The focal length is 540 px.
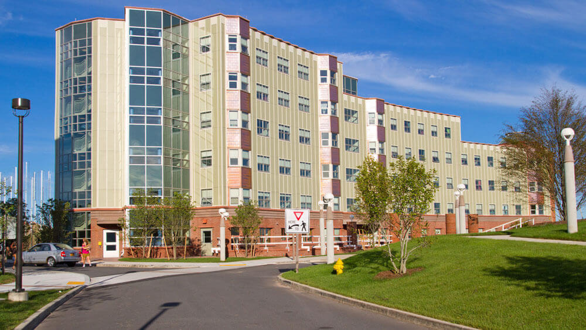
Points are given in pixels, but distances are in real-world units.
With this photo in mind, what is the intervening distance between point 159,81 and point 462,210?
2730 centimetres

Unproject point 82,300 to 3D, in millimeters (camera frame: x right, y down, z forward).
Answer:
(-6326, 4065, 16141)

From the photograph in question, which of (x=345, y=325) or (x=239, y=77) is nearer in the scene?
(x=345, y=325)

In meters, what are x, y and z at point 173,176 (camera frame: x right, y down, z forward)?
(-10.24, 1.00, 45.91)

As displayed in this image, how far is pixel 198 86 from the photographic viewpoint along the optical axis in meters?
47.2

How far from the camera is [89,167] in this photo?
45.3 metres

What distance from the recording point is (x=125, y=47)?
4572 cm

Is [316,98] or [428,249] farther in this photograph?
[316,98]

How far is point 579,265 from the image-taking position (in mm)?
12680

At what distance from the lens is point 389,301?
13.4 m

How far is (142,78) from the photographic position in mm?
45406

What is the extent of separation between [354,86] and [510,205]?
28.3m

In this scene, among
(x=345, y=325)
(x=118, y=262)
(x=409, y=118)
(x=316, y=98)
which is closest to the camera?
(x=345, y=325)

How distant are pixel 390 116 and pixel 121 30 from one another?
1220 inches

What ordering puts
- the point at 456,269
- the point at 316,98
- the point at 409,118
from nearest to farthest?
the point at 456,269 → the point at 316,98 → the point at 409,118

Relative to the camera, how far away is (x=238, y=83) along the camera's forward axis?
1806 inches

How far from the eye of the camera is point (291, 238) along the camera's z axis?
153 feet

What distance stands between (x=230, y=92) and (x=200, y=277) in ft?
80.9

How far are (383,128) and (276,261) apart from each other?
28460 mm

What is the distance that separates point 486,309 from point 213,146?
121 feet

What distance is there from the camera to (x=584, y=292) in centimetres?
1055

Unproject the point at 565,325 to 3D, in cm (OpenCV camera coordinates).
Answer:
(459, 271, 906)

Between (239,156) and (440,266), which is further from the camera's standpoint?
(239,156)
